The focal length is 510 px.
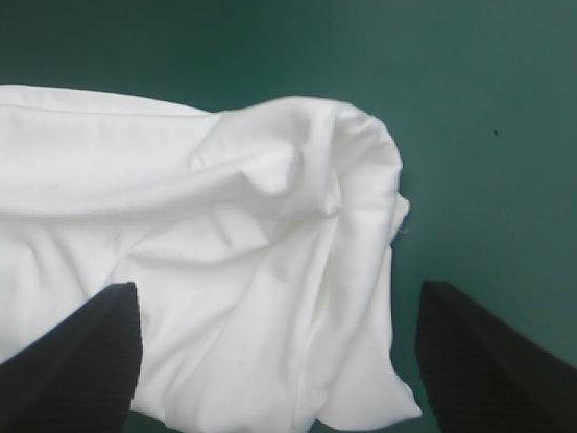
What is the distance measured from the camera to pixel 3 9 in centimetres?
36.6

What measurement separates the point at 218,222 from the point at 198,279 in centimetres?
3.3

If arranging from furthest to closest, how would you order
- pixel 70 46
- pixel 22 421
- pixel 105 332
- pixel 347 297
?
pixel 70 46
pixel 347 297
pixel 105 332
pixel 22 421

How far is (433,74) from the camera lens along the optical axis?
282mm

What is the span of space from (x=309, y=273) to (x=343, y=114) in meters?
0.088

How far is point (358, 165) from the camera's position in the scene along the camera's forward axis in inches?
10.80

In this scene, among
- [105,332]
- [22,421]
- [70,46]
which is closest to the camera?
[22,421]

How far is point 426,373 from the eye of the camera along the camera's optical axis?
0.392 feet

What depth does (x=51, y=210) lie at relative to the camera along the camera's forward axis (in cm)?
30.7

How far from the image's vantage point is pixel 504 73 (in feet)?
0.898

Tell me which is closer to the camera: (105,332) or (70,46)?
(105,332)

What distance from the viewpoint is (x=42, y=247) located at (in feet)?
1.006

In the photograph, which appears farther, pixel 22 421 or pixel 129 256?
pixel 129 256

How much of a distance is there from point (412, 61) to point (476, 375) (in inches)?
8.88

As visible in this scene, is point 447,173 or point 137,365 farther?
point 447,173

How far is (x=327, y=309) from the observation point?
261mm

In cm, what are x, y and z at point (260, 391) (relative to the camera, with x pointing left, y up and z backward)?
(1.4, -8.7, -26.5)

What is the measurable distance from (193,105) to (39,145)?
0.105 metres

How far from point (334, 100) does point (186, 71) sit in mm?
101

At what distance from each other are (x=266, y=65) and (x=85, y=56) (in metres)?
0.131

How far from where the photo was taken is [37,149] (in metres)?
0.327

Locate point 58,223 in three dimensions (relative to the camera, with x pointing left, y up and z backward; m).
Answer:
(0.137, -0.004, -0.305)

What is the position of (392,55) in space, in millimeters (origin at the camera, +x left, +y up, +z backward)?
(-59, 91, -289)
